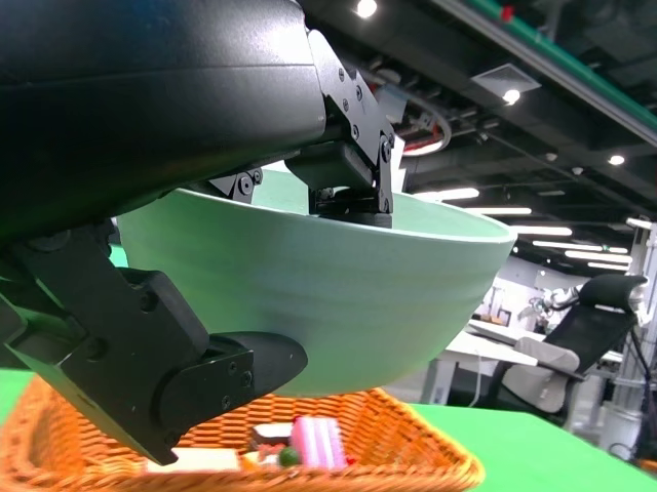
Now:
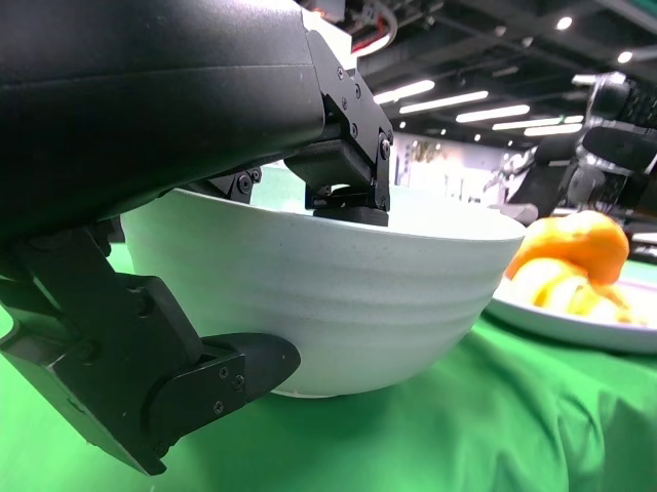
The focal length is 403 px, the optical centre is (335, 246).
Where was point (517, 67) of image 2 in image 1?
[564, 191]
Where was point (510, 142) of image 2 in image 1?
[548, 261]
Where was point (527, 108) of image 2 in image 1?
[569, 231]
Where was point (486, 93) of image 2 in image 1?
[529, 210]
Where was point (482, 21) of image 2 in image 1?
[535, 144]
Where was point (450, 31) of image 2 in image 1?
[501, 148]
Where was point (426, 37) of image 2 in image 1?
[477, 150]
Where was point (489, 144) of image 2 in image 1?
[526, 257]
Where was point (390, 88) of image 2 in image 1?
[435, 189]
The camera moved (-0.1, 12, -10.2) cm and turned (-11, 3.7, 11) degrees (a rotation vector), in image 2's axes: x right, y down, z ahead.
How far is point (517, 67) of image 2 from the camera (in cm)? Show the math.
Match in image 1: (564, 191)
Lens distortion: small
Corrected for the turn = (564, 191) rotated by (11, -3.7, -11) degrees = (520, 71)
Shift in y = 71 - 67 = 4 px, too small to triangulate
Estimated depth ~ 524.7 cm
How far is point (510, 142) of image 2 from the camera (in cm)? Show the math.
Match in image 1: (548, 261)
Lens distortion: small
Corrected for the turn = (548, 261) rotated by (11, -3.7, -11) degrees = (511, 146)
Shift in y = 146 - 142 = 4 px, too small to triangulate
Estimated depth ~ 584.4 cm
